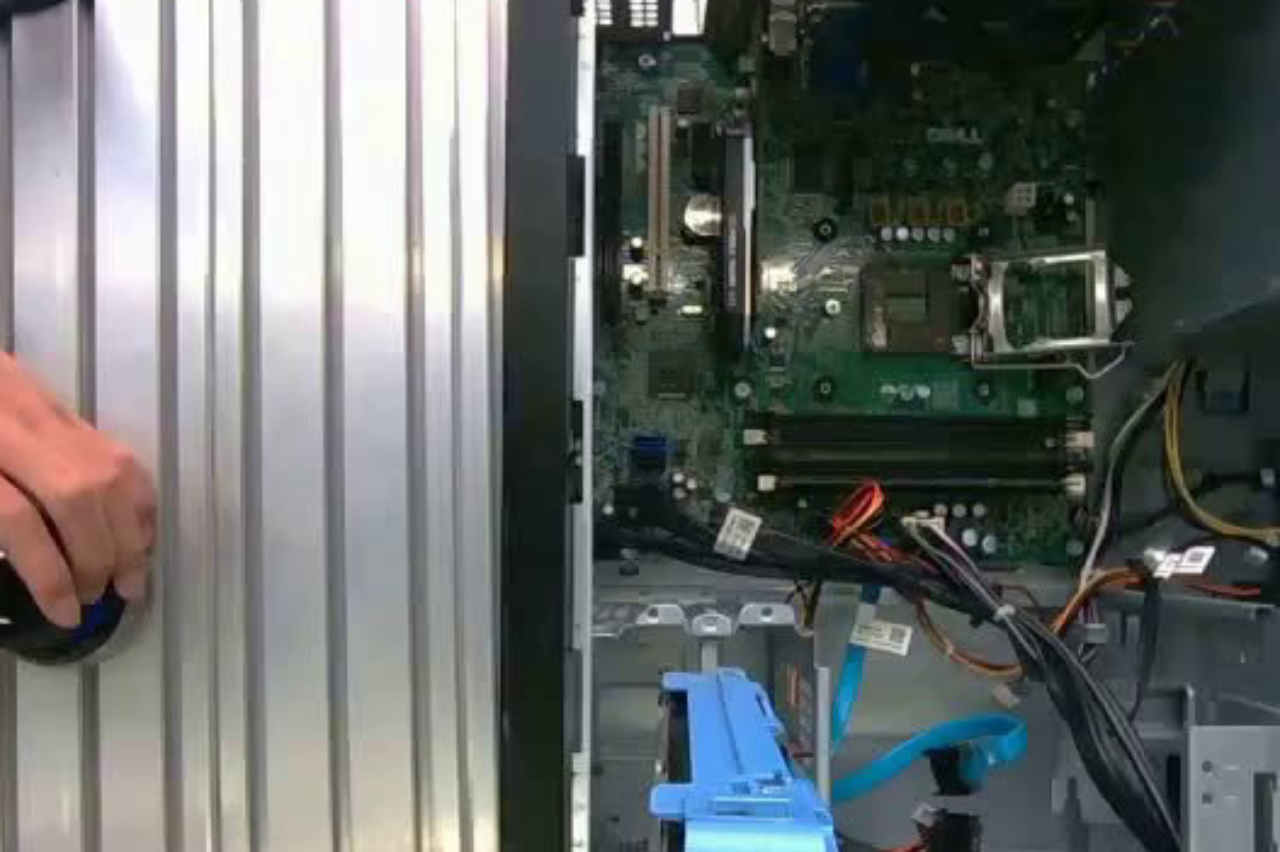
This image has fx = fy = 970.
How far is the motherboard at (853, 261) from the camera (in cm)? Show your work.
Actual size ≈ 20.9 cm
Edge pixels: (818, 527), (877, 91)
Size in the image = √((877 - 818)² + (527 - 91)²) = 440 px
Depth = focal length × actual size / size in the image = 970 × 20.9 / 440 = 46.1 cm
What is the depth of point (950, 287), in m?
0.45
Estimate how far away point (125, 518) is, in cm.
43.0
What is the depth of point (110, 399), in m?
0.46
